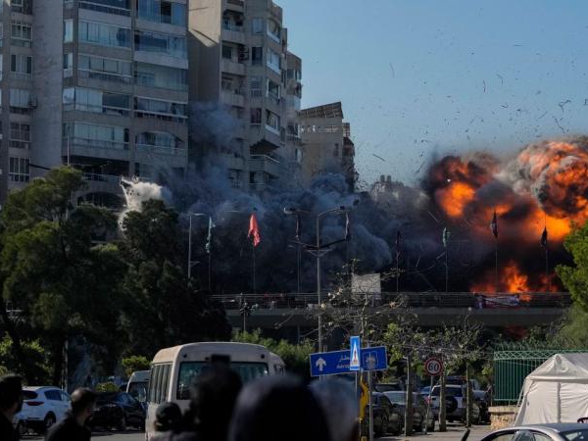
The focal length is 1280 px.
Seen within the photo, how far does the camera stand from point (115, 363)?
55.6m

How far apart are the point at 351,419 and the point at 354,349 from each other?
68.9 feet

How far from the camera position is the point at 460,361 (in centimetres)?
5505

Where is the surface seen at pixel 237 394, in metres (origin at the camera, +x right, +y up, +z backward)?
(-0.17, -0.53, -3.89)

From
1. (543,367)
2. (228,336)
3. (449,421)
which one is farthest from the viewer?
(228,336)

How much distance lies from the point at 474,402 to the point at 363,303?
8.78 meters

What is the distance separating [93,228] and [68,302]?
453 centimetres

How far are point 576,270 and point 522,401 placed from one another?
58.3 ft

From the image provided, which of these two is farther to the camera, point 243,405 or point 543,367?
point 543,367

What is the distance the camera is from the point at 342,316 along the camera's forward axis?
49.7 meters

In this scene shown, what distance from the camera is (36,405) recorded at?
40.9 metres

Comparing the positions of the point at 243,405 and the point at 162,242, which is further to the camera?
the point at 162,242

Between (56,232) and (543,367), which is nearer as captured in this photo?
(543,367)

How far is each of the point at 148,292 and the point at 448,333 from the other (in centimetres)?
1547

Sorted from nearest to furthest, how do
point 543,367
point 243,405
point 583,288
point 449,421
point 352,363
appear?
point 243,405 < point 352,363 < point 543,367 < point 583,288 < point 449,421

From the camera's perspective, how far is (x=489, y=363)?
6533 cm

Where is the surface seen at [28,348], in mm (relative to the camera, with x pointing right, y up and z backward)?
(-11077, -5344, -53724)

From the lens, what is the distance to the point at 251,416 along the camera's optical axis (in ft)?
9.73

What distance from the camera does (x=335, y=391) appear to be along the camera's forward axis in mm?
3411

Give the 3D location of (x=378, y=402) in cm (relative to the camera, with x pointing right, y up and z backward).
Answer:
(277, -595, -4194)

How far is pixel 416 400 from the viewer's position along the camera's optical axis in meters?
48.6

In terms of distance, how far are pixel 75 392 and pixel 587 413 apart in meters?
22.6

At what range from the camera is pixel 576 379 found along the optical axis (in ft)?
96.6
